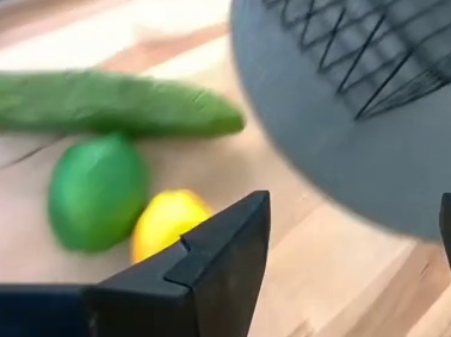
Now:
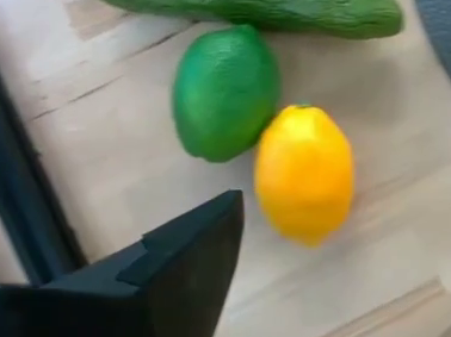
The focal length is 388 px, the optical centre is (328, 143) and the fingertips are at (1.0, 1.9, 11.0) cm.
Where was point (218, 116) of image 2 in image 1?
[97, 207]
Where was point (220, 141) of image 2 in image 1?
[99, 229]
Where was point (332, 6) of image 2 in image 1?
[188, 114]
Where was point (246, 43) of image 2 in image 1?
[117, 147]
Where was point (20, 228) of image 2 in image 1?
out of view
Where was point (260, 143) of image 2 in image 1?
[138, 225]
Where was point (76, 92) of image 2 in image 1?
out of view
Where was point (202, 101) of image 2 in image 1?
[82, 195]
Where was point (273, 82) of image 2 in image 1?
[143, 179]
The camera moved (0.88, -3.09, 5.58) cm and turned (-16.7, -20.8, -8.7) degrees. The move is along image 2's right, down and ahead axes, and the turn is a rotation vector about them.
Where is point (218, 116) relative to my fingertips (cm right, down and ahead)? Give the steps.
In image 1: (97, 207)
Lens distortion: small
Without the rotation = (97, 207) rotated by (16.7, 20.8, 8.7) degrees = (261, 70)
Shift in y = 70 - 116 = -46 px
Pixels from centre = 70 - 143 = -73 px
Depth = (focal length · move down - pixels from centre · move ahead) / shift = (388 · (-3.09) - (-73) · 5.58) / (-46) = (-1198.92 - (-407.34)) / (-46) = -791.58 / (-46) = 17.2 cm
Right of the camera = (x - centre x) · depth / focal length = (218 - 328) · 17.2 / 388 = -4.9 cm
Down from the camera = (y - centre y) · depth / focal length = (116 - 143) · 17.2 / 388 = -1.2 cm
From the fingertips = (right, down, depth) - fingertips = (-4.9, -1.2, 17.2) - (1.0, 1.9, 11.0) = (-5.9, -3.1, 6.2) cm
Between the fingers? no
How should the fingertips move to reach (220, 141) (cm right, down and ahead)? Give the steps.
In image 1: (99, 229)
Lens distortion: small
Without the rotation = (99, 229) rotated by (16.7, 20.8, 8.7) degrees = (262, 89)
Shift in y = 89 - 141 = -52 px
Pixels from centre = 89 - 143 = -54 px
Depth = (focal length · move down - pixels from centre · move ahead) / shift = (388 · (-3.09) - (-54) · 5.58) / (-52) = (-1198.92 - (-301.32)) / (-52) = -897.6 / (-52) = 17.3 cm
Right of the camera = (x - centre x) · depth / focal length = (220 - 328) · 17.3 / 388 = -4.8 cm
Down from the camera = (y - centre y) · depth / focal length = (141 - 143) · 17.3 / 388 = -0.1 cm
From the fingertips = (right, down, depth) - fingertips = (-4.8, -0.1, 17.3) - (1.0, 1.9, 11.0) = (-5.8, -2.0, 6.3) cm
Between the fingers? no
